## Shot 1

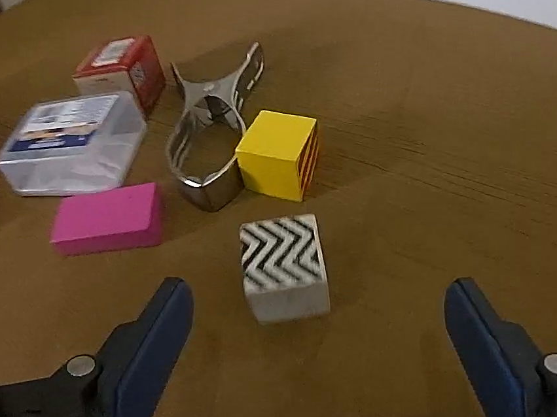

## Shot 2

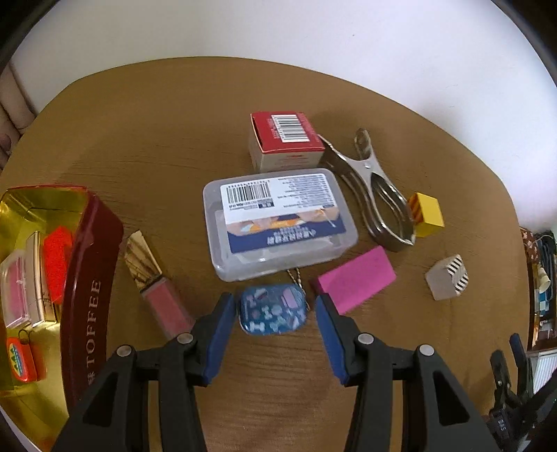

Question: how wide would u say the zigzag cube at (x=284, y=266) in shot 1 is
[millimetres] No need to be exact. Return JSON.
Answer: {"result_mm": 29}

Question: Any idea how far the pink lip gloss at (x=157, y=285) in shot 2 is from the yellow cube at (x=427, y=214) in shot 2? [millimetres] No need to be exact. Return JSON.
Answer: {"result_mm": 213}

